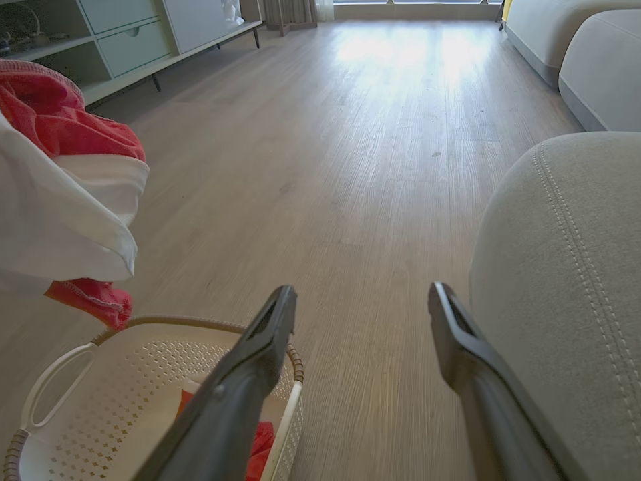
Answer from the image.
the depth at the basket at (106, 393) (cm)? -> 47.4cm
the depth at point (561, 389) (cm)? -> 19.8cm
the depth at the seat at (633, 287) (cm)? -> 19.2cm
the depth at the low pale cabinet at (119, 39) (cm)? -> 136.2cm
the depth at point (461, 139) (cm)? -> 110.3cm
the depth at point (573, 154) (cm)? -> 32.1cm
